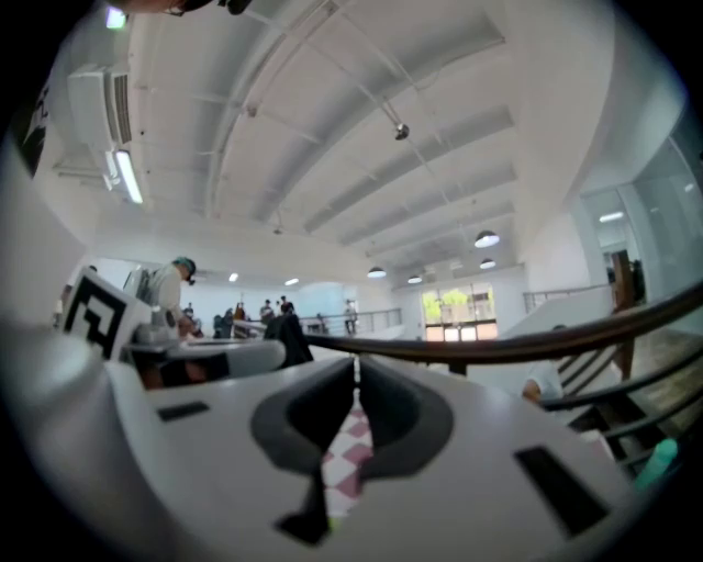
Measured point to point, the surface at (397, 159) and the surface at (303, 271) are 3.5 meters apart.
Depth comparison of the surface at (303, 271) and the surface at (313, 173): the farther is the surface at (303, 271).
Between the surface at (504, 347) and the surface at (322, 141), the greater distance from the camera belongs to the surface at (322, 141).
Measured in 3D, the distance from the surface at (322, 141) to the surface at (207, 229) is 3.3 meters.
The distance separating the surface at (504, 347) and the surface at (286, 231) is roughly 4.8 meters.
